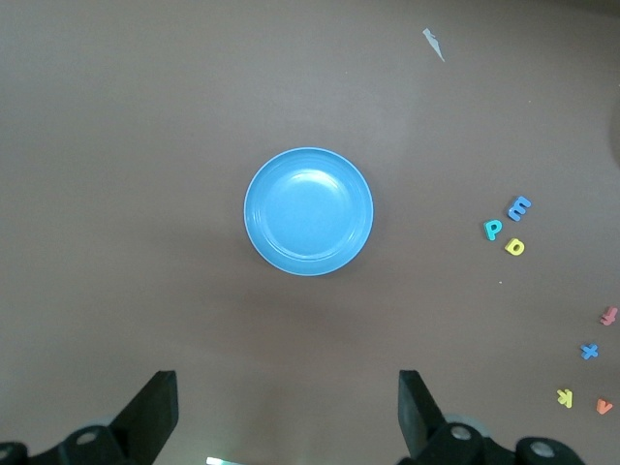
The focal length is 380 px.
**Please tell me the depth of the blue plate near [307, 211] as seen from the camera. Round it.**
approximately 59cm

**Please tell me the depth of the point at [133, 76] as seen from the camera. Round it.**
approximately 56cm

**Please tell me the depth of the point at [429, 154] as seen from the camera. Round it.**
approximately 58cm

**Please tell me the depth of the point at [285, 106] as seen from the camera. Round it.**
approximately 57cm

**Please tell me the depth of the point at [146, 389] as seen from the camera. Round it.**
approximately 13cm

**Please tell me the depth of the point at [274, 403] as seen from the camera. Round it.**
approximately 66cm

